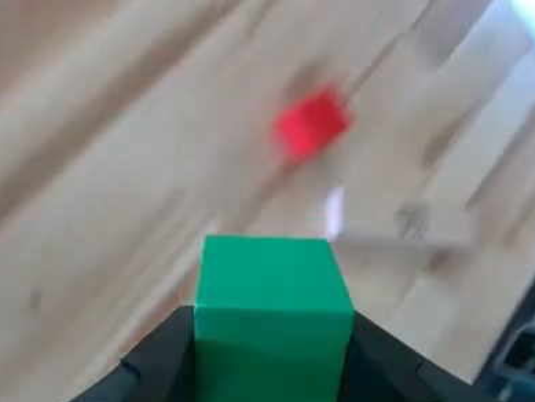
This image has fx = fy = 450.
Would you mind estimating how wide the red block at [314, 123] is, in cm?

about 2.9 cm

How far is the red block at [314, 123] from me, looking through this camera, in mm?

about 264 mm

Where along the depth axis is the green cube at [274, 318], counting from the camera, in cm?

about 8.4 cm

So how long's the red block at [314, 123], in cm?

about 4.1 cm

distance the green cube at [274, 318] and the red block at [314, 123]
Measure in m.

about 0.206 m

